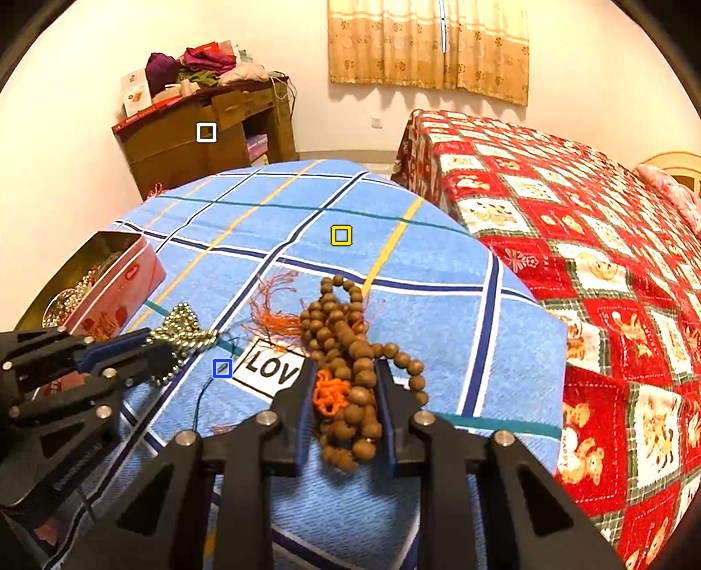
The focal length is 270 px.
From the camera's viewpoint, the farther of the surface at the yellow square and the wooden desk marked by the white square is the wooden desk marked by the white square.
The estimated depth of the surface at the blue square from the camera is 0.14 meters.
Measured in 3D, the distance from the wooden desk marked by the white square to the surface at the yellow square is 1.08 meters.
